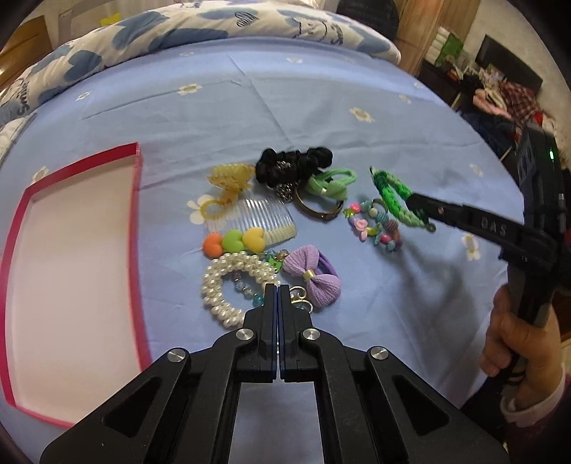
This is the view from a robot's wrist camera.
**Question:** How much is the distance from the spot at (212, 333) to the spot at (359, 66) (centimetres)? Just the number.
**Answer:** 90.9

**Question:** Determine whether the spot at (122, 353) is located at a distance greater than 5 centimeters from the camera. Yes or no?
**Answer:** Yes.

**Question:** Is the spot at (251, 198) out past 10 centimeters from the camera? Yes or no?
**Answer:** Yes.

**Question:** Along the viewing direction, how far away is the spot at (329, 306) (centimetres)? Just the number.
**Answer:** 16.7

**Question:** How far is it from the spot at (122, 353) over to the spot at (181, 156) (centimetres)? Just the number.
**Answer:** 22.1

